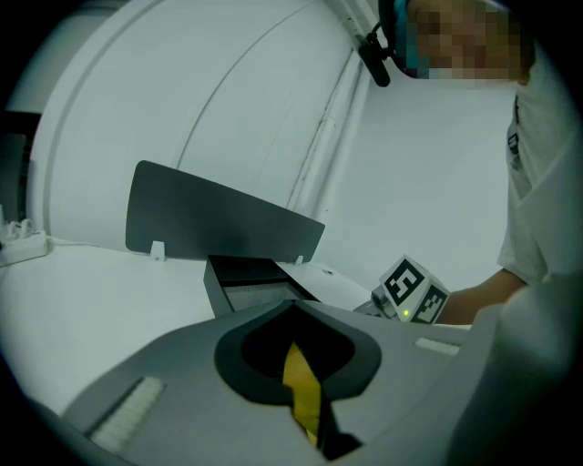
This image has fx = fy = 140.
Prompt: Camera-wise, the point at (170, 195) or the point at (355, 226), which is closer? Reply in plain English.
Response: Of the point at (170, 195) and the point at (355, 226), nearest the camera position is the point at (170, 195).

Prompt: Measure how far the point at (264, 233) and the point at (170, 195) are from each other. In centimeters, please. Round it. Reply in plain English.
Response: The real-world distance between the point at (264, 233) and the point at (170, 195) is approximately 33cm.

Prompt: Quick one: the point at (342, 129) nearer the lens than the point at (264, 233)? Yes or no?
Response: no

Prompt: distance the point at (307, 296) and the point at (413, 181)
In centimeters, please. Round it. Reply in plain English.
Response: The actual distance between the point at (307, 296) and the point at (413, 181) is close to 88cm.

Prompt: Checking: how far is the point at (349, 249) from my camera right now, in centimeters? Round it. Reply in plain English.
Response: The estimated depth of the point at (349, 249) from the camera is 84cm.

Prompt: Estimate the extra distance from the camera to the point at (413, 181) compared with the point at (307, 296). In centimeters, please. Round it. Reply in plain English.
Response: The front-to-back separation from the point at (307, 296) back to the point at (413, 181) is 31cm.

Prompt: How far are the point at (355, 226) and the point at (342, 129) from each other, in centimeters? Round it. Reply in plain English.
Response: The straight-line distance between the point at (355, 226) and the point at (342, 129) is 68cm.

